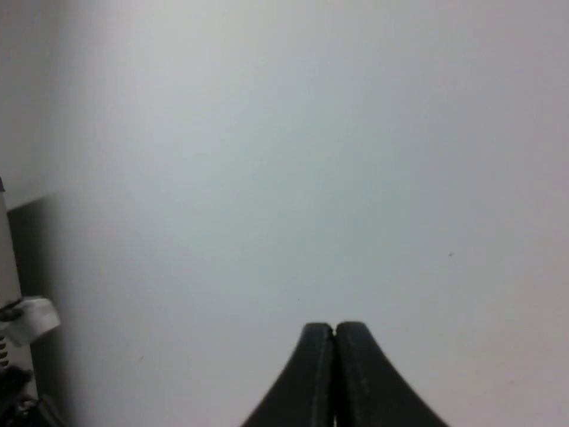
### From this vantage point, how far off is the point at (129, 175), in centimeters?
108.5

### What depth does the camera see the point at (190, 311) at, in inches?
39.6

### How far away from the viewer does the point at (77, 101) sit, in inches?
45.9

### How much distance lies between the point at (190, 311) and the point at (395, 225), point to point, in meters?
0.457

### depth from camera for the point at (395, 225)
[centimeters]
72.8

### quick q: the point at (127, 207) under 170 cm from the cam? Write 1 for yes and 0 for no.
1

